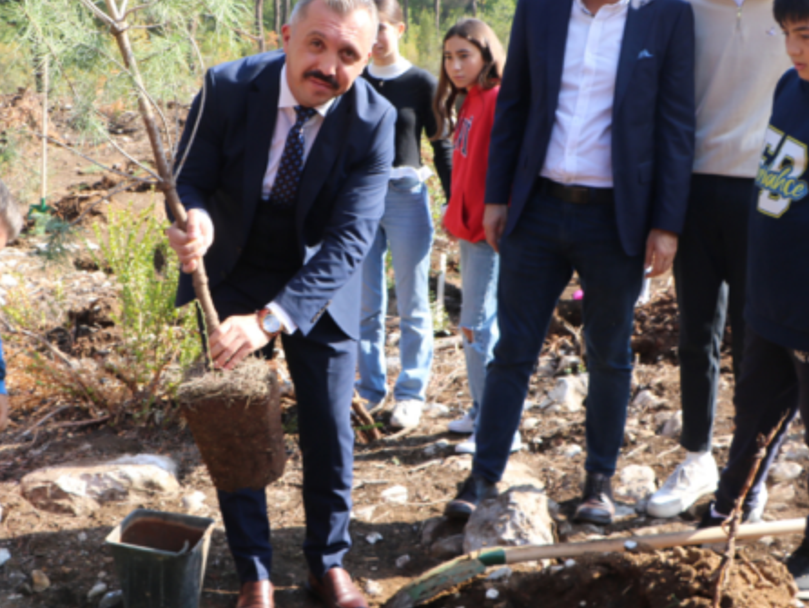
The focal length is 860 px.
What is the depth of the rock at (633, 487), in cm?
300.6
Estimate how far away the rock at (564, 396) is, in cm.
387.7
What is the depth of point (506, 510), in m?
2.650
